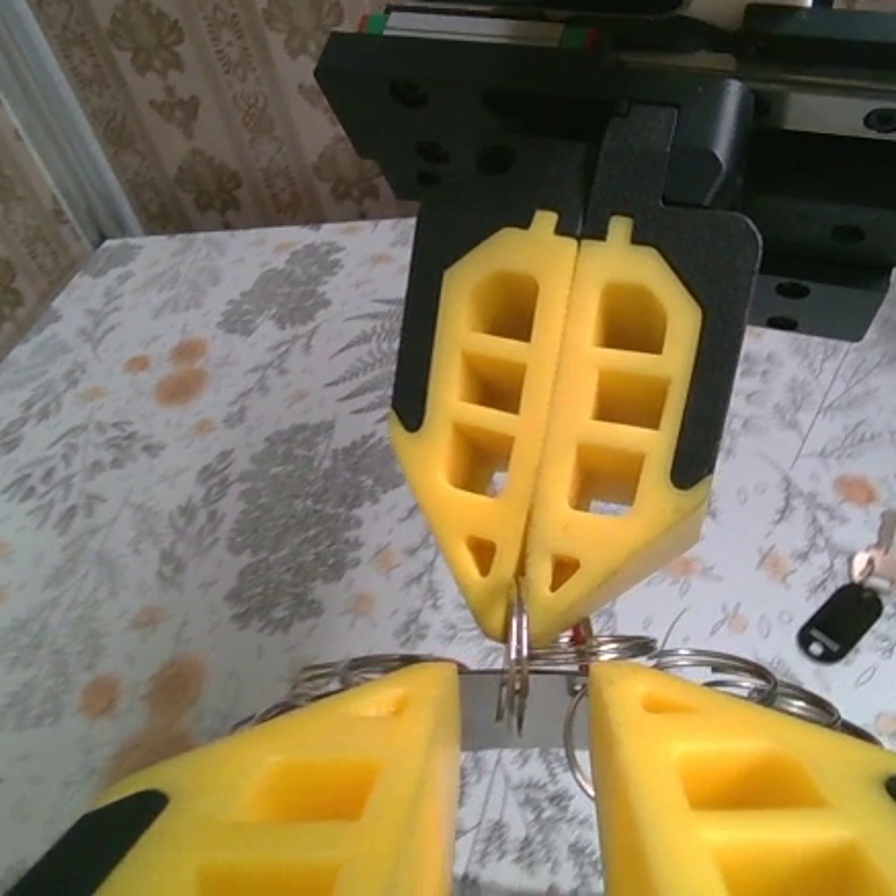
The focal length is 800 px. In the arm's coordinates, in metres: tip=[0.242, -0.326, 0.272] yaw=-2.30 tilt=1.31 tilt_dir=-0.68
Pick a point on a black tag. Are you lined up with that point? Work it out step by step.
Black tag: at (856, 607)
Spot straight below the gripper: below the image
Error right in the image: about 0.119 m
Error up in the image: about 0.170 m
Image right, in the arm's axes = (cos(yaw), sin(yaw)) = (cos(-2.30), sin(-2.30)) = (-0.666, -0.746)
Image up, in the arm's axes = (-sin(yaw), cos(yaw)) = (0.746, -0.666)
Move = error right * image right + error up * image up = 0.119 * (-0.666, -0.746) + 0.170 * (0.746, -0.666) = (0.048, -0.202) m
Goal = tip + move = (0.242, -0.326) + (0.048, -0.202) = (0.290, -0.528) m
Length of the move = sqrt(0.048^2 + (-0.202)^2) = 0.208 m
Lined up (within 0.02 m)? 0.208 >= 0.02, so no
